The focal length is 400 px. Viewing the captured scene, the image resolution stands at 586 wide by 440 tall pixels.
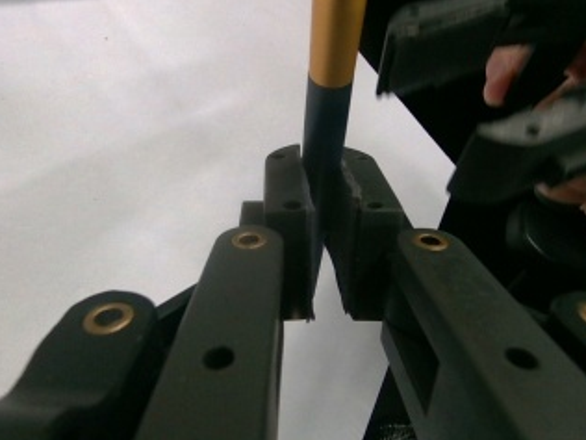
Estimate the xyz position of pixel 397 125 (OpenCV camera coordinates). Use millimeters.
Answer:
(110, -99, 422)

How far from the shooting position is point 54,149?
169mm

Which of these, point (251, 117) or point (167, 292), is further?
point (251, 117)

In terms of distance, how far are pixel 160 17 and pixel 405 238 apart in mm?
245

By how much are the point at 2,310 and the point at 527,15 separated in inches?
7.94

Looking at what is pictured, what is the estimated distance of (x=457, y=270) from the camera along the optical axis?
72 mm

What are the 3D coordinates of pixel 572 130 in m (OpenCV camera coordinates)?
(0.073, -0.023, 0.105)

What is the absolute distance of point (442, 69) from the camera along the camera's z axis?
133 mm

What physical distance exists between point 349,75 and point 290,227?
0.04 meters

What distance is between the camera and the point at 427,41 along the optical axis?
0.12 m

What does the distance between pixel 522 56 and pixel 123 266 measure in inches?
7.37

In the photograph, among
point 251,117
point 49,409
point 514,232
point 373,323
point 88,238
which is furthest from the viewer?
point 514,232

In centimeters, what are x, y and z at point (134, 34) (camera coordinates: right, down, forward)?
(-9.3, -10.8, 23.4)

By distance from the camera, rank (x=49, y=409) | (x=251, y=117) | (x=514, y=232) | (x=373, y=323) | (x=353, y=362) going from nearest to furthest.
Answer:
(x=49, y=409), (x=353, y=362), (x=373, y=323), (x=251, y=117), (x=514, y=232)

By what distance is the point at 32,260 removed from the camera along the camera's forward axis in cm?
14.3

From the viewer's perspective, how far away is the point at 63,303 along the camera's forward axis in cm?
14.3

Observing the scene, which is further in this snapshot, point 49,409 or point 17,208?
point 17,208

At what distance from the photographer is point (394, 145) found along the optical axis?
1.288 ft

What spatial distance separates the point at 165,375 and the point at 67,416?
12 mm

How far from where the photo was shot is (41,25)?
19.5cm

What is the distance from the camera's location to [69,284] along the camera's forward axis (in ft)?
0.48

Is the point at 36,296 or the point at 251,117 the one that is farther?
the point at 251,117
